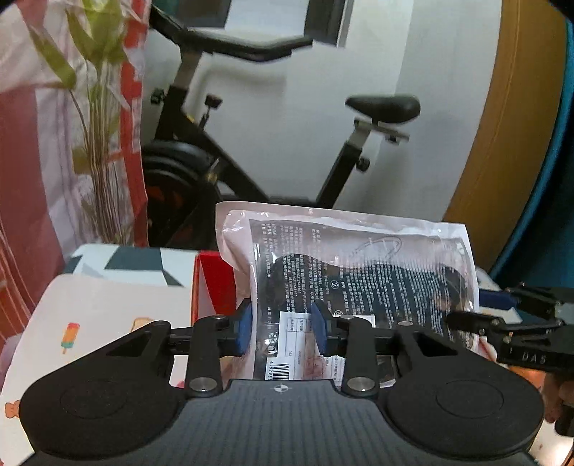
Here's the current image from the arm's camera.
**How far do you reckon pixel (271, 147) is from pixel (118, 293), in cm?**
87.4

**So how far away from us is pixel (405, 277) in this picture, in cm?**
20.2

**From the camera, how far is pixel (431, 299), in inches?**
7.9

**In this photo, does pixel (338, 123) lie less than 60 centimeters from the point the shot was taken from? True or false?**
False

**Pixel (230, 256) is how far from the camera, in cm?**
17.2

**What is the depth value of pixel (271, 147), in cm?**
106.3

